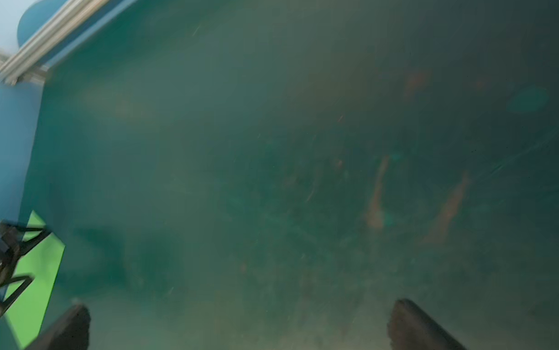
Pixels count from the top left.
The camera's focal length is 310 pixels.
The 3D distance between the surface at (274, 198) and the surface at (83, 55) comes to 24 in.
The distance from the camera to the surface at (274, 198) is 12 in.
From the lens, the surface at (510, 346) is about 8 in away.
